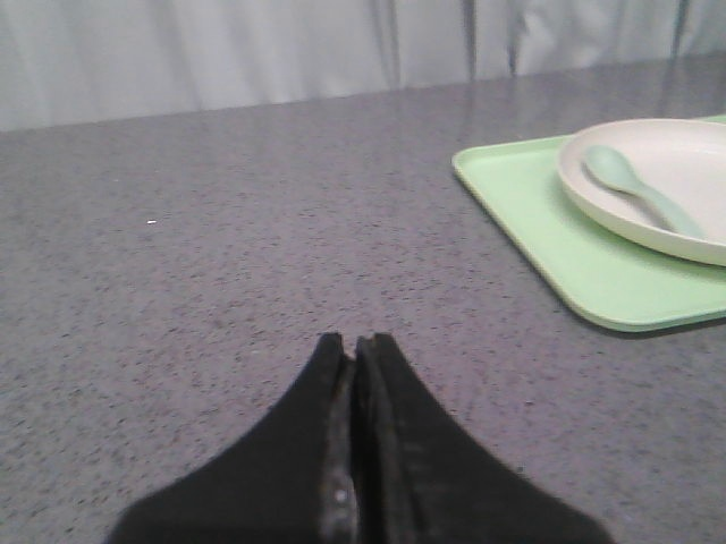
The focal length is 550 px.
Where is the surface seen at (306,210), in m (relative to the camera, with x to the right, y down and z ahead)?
(-0.049, -0.031, 0.477)

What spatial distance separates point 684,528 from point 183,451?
227 millimetres

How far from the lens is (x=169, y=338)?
0.348 meters

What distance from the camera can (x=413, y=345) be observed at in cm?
33.2

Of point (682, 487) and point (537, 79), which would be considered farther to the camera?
point (537, 79)

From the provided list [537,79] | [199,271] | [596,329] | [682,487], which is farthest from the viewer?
[537,79]

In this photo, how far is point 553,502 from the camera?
0.209 feet

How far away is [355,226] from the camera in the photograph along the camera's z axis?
1.481 ft

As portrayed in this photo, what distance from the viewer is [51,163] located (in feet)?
1.931

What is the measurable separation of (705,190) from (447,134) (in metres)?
0.250

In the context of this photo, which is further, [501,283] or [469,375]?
[501,283]

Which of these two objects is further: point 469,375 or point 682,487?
point 469,375

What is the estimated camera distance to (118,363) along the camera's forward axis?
1.088 ft

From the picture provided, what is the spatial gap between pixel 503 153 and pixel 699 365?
286 millimetres

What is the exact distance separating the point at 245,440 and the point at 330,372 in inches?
1.04

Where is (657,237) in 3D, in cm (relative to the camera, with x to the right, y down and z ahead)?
(19.3, -0.6, 36.9)

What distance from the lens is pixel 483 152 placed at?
0.539 meters

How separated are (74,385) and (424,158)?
1.214 ft

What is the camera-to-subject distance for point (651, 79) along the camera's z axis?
0.725 m

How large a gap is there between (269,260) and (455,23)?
45.6cm

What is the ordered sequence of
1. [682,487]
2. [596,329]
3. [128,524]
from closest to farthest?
[128,524]
[682,487]
[596,329]

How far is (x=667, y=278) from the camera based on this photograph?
0.371 meters

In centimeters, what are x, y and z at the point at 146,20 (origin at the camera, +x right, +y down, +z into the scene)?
(-24.8, -25.8, 64.0)
